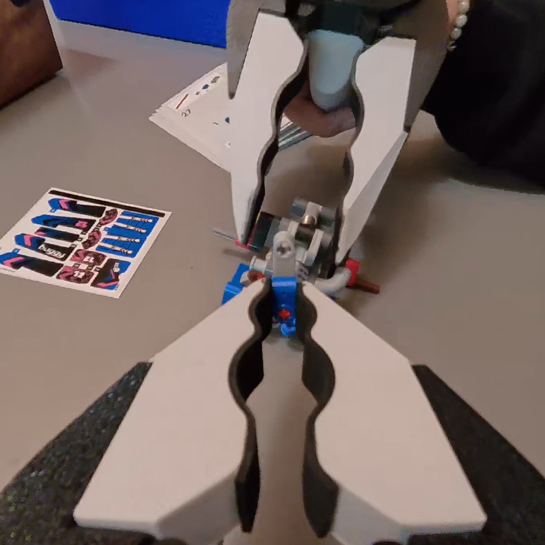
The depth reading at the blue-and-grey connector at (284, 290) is 13.6 centimeters.
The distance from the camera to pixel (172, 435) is 7.5 centimeters.
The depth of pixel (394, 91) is 19.7 centimeters.
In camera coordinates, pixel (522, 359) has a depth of 21.7 centimeters.
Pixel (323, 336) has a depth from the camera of 10.4 centimeters.
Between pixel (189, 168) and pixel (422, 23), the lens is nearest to pixel (422, 23).
